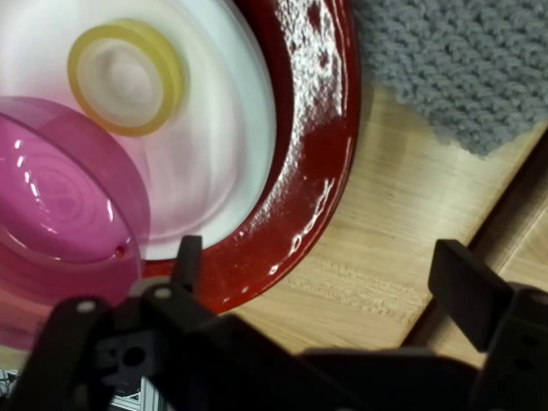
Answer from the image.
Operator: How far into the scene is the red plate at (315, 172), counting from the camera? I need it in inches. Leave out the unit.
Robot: 7.1
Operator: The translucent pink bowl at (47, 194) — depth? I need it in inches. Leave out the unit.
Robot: 7.9
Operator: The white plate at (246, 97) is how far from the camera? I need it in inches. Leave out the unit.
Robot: 6.5
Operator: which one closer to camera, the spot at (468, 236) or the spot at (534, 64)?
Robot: spot at (534, 64)
